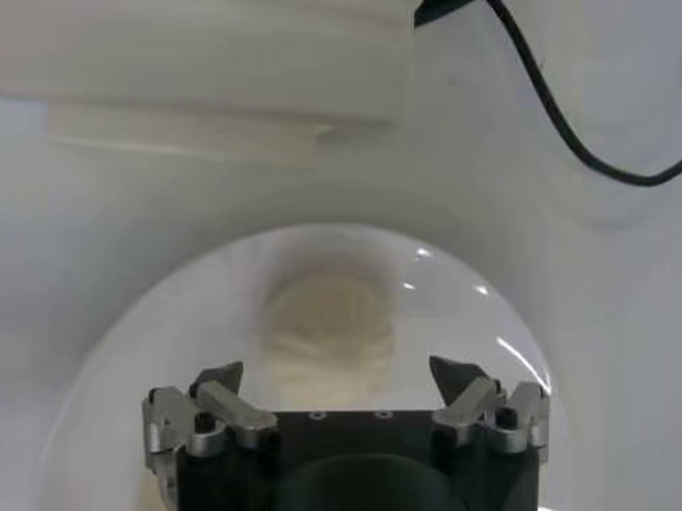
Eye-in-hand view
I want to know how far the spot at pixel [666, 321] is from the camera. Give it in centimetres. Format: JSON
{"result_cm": 35.3}

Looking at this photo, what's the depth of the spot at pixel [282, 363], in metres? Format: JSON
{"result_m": 0.266}

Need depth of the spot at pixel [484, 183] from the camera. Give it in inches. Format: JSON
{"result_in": 12.5}

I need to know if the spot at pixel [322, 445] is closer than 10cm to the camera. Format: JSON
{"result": false}

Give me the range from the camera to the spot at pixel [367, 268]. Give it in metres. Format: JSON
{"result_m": 0.278}

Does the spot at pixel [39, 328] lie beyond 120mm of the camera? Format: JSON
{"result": true}

